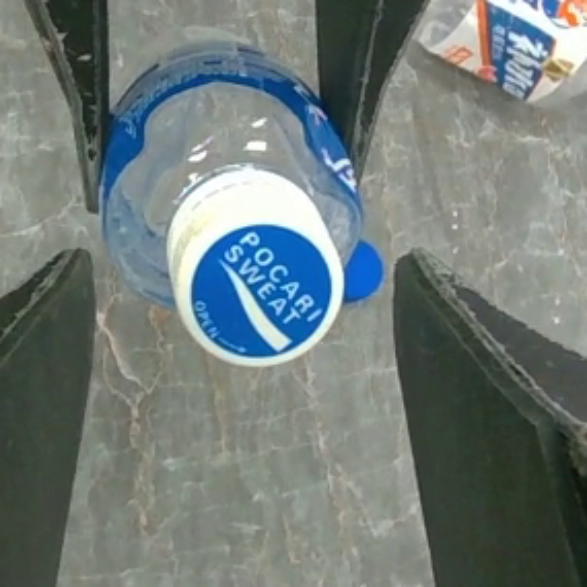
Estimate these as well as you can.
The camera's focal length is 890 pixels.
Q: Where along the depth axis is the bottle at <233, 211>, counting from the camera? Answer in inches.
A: 6.0 inches
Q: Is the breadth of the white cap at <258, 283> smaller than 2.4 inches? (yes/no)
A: yes
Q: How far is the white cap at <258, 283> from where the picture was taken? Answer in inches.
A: 6.0 inches
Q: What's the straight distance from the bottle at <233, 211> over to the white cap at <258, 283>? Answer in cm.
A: 1.3 centimeters
